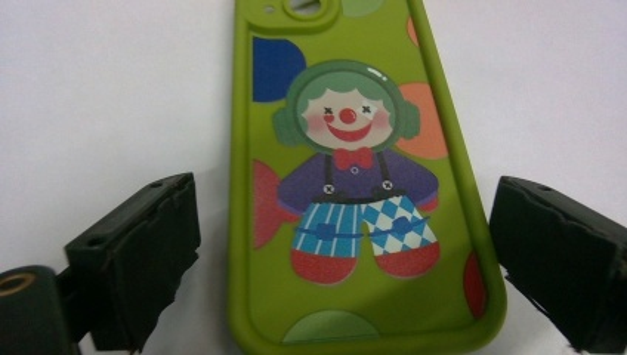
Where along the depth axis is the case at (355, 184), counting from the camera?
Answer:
9.8 centimeters
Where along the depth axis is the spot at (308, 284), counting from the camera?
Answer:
8.7 centimeters
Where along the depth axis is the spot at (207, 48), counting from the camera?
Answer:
12.9 centimeters
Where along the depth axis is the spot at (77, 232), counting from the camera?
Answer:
9.9 centimeters
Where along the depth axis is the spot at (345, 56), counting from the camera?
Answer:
11.7 centimeters
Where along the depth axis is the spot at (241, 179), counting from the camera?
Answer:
9.7 centimeters
